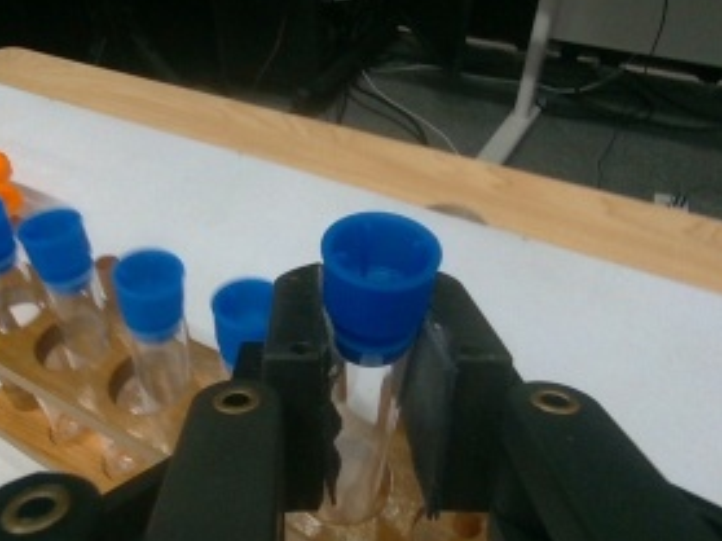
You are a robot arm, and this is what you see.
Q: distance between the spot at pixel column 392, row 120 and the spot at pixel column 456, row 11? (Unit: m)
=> 0.35
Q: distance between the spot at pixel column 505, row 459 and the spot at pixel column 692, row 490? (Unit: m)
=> 0.19
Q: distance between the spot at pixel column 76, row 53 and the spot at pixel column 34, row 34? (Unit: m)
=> 0.13
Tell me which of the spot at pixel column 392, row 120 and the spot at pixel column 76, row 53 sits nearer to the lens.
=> spot at pixel column 76, row 53
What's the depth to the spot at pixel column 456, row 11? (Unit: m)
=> 1.56
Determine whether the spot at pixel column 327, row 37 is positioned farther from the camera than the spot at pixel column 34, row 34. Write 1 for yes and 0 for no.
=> 1
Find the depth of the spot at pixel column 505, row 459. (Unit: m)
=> 0.07
